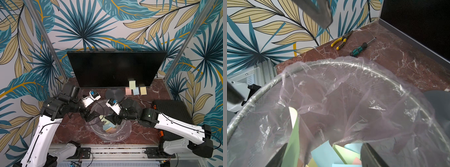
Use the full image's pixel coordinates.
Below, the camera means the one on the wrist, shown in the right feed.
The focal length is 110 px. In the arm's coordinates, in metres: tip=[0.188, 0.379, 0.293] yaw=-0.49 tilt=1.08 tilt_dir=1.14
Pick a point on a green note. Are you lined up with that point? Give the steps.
Green note: at (291, 150)
Going straight down, the gripper lands at: (335, 161)
Gap right in the image ≈ -0.027 m
Gap up in the image ≈ -0.003 m
Image right, in the arm's axes = (cos(yaw), sin(yaw)) = (cos(-0.49), sin(-0.49)) = (0.882, -0.471)
Image up, in the arm's axes = (-sin(yaw), cos(yaw)) = (0.471, 0.882)
Move = gap right · image right + gap up · image up = -0.027 · (0.882, -0.471) + (-0.003) · (0.471, 0.882) = (-0.025, 0.010) m
Target = tip + move = (0.188, 0.379) + (-0.025, 0.010) = (0.163, 0.389) m
Length of the move = √((-0.025)² + 0.010²) = 0.027 m
Lined up (within 0.02 m)? 0.027 ≥ 0.02, so no
